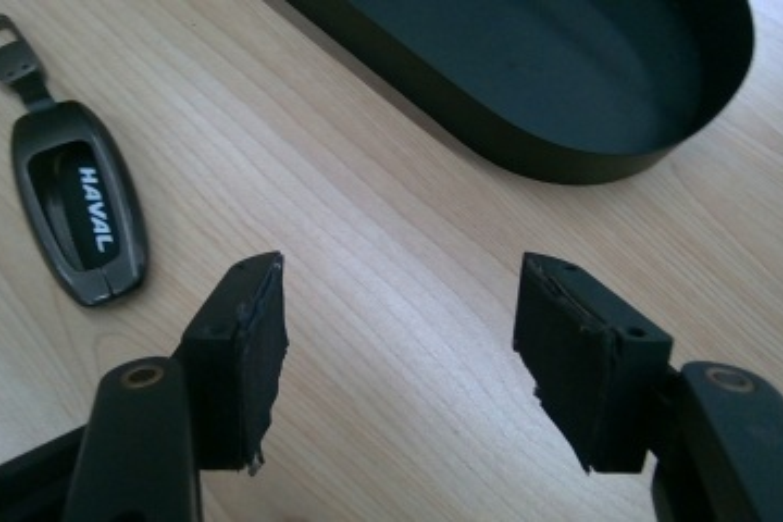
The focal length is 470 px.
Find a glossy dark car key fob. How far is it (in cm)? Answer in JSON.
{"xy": [81, 205], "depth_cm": 18.4}
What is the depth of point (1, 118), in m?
0.207
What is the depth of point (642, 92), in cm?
23.3
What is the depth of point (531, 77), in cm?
23.1
